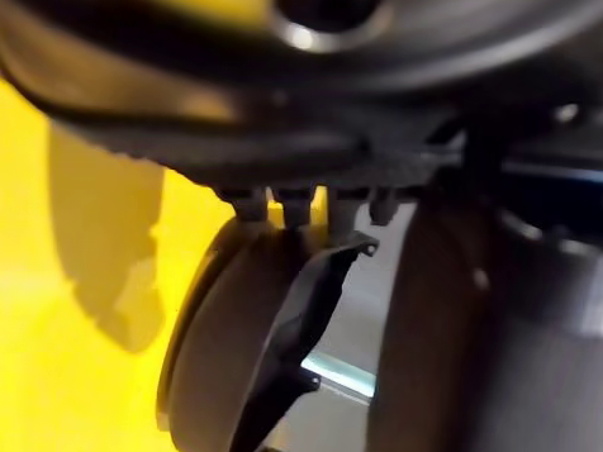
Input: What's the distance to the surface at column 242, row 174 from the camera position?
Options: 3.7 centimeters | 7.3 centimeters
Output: 7.3 centimeters
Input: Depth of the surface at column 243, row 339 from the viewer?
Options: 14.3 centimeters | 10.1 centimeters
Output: 14.3 centimeters
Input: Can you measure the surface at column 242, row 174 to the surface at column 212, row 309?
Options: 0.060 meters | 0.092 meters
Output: 0.092 meters
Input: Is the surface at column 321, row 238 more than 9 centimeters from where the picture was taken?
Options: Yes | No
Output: Yes
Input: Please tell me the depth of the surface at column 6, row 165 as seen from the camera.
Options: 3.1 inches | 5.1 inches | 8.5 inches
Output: 3.1 inches
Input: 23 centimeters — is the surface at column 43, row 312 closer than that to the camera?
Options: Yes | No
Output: Yes
